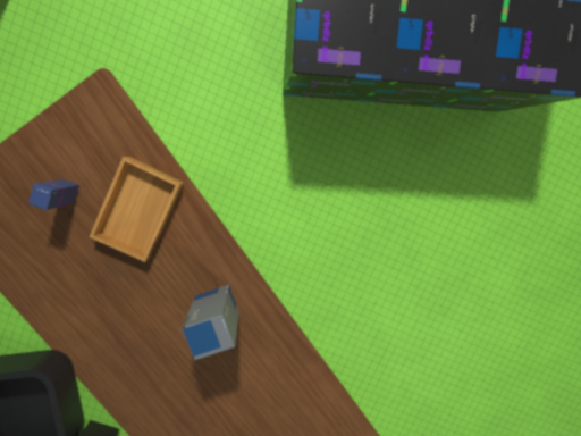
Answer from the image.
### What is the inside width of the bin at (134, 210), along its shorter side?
5.1 cm.

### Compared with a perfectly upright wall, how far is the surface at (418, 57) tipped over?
90 degrees.

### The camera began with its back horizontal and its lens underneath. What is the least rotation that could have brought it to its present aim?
8 degrees.

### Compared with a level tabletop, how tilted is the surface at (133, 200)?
0 degrees.

